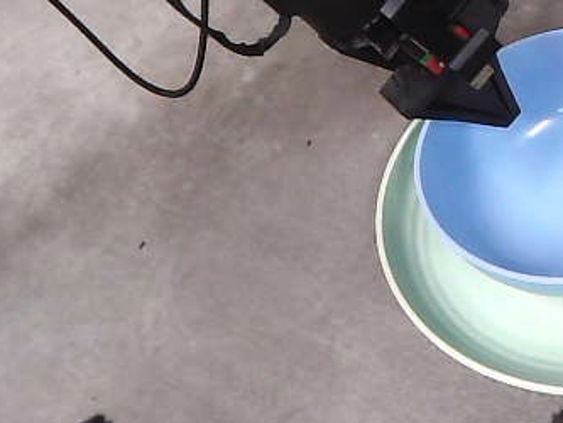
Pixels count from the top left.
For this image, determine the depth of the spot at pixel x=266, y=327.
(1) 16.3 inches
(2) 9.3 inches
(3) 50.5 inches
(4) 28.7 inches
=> 1
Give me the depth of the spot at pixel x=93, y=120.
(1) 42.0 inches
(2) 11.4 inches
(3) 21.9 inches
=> 3
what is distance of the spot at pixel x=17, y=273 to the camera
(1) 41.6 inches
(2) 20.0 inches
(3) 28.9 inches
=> 2
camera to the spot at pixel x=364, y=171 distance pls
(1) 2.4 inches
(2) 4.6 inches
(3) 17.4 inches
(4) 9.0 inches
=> 3
